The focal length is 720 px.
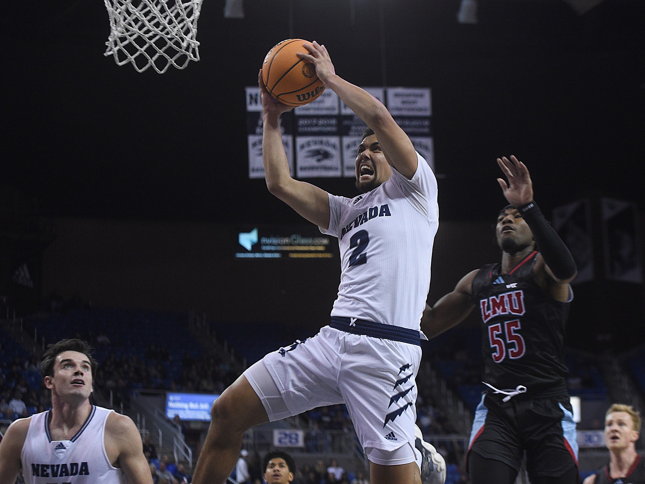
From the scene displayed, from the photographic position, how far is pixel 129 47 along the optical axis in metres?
15.1

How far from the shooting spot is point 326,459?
1514 centimetres

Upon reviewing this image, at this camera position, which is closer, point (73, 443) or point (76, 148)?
point (73, 443)

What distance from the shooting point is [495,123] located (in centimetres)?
1956

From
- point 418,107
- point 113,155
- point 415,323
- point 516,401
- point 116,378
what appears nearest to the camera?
point 415,323

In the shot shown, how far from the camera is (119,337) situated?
2003 centimetres

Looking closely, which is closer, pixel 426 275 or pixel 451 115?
pixel 426 275

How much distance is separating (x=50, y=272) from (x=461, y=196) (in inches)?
497

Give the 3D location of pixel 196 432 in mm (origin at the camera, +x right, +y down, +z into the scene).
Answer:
(-2851, 4317, 16243)

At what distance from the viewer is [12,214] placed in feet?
64.3

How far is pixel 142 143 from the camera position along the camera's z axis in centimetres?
1952

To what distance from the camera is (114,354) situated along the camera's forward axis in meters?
18.2

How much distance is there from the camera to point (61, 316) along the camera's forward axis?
19.8 m

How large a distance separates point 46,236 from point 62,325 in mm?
2833

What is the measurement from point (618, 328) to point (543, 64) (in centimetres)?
829

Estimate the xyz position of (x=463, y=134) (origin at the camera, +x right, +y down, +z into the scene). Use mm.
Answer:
(3860, -2943, 19619)

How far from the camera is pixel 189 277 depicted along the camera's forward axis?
22.9m

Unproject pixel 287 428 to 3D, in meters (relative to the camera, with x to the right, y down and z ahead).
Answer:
(-0.85, 4.46, 17.09)

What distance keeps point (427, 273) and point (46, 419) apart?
2259 mm

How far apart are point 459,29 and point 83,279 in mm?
13127

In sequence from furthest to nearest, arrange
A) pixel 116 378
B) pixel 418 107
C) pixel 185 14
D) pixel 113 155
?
pixel 113 155, pixel 116 378, pixel 418 107, pixel 185 14

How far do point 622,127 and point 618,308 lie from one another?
5.31 meters

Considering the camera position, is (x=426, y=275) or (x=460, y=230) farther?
(x=460, y=230)
